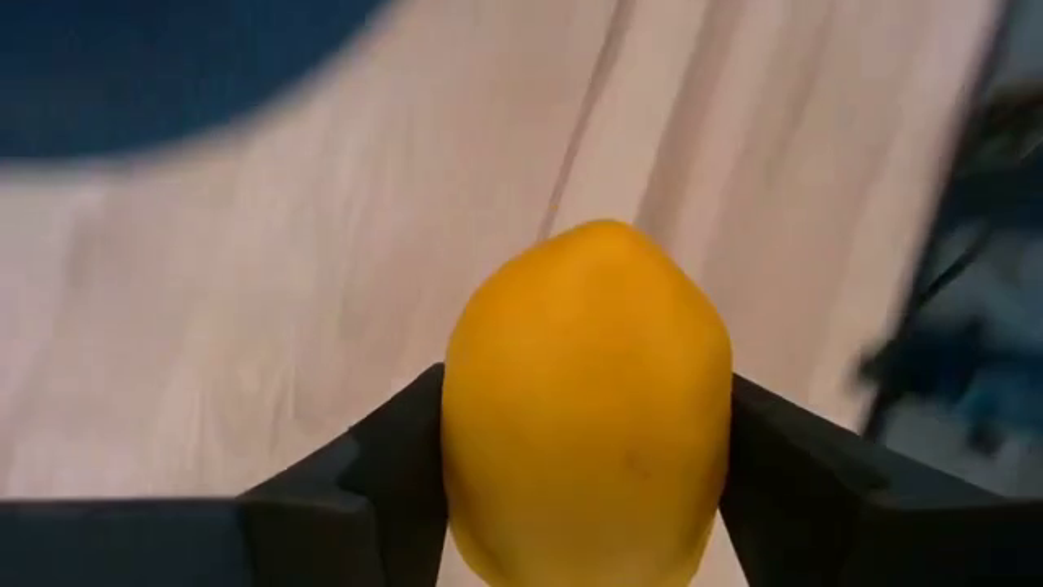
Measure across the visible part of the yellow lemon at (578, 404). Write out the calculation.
True size ≈ 4.6 cm
Endpoints: (444, 404), (729, 404)
Size in pixels = 729 - 444 = 285 px
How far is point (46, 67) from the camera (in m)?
0.213
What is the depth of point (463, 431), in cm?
8.3
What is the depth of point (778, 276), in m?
0.301
